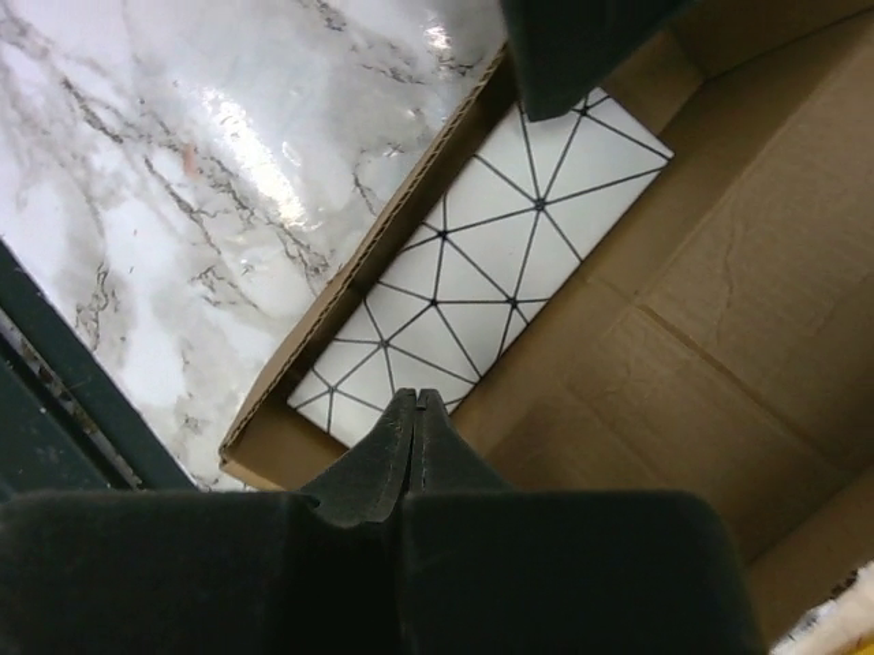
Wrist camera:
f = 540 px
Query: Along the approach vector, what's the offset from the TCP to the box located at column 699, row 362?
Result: ~0.4 inches
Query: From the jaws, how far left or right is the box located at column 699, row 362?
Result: Right by 3.2 inches
